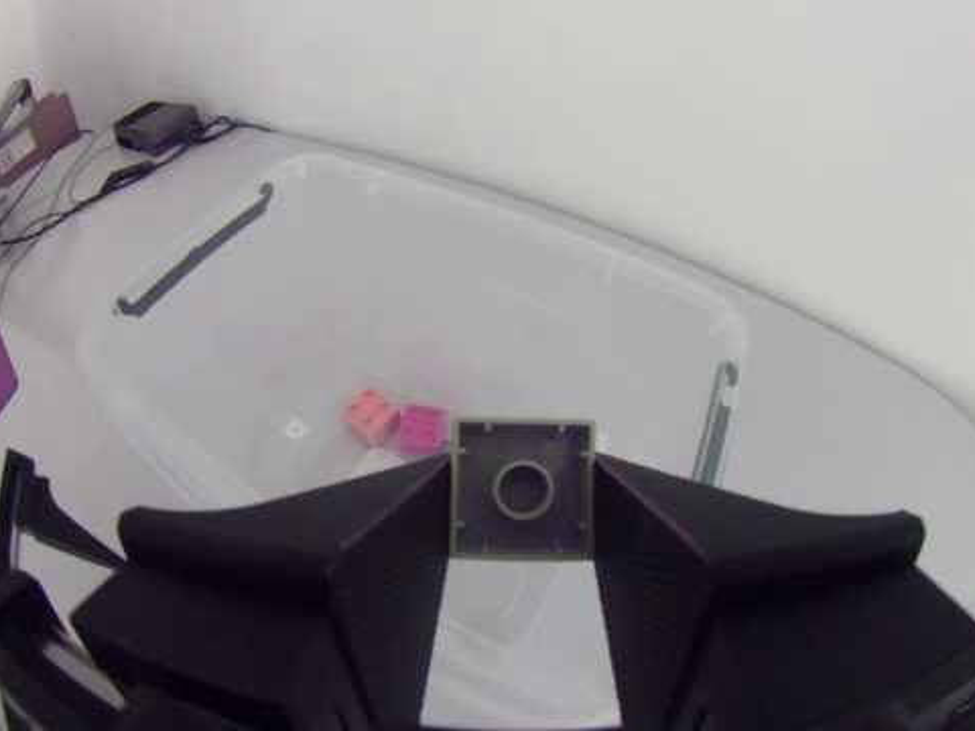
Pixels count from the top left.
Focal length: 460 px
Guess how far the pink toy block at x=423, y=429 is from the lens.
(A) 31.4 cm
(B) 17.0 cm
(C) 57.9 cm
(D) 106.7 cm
A
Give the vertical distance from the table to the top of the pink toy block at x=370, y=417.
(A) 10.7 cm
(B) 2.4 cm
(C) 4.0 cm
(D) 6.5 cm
B
